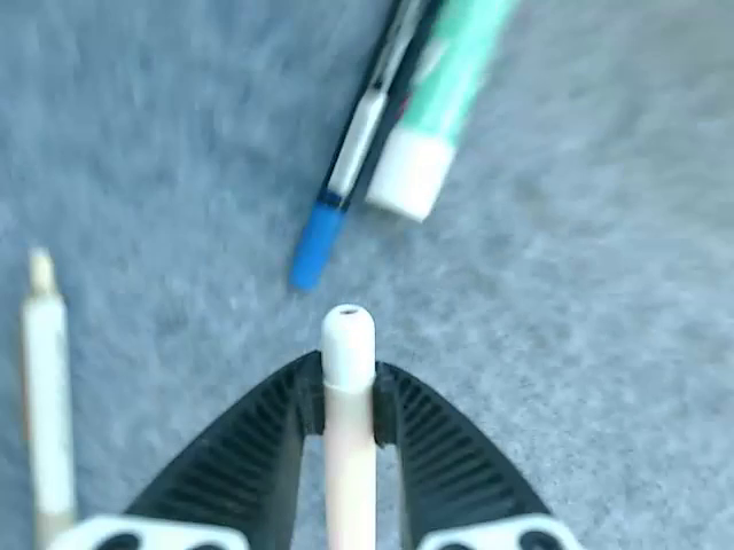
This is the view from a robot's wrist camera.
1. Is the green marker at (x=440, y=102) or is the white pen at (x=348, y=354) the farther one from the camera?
the green marker
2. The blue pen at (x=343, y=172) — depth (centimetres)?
~16.0 cm
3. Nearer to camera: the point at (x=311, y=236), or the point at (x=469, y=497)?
the point at (x=469, y=497)
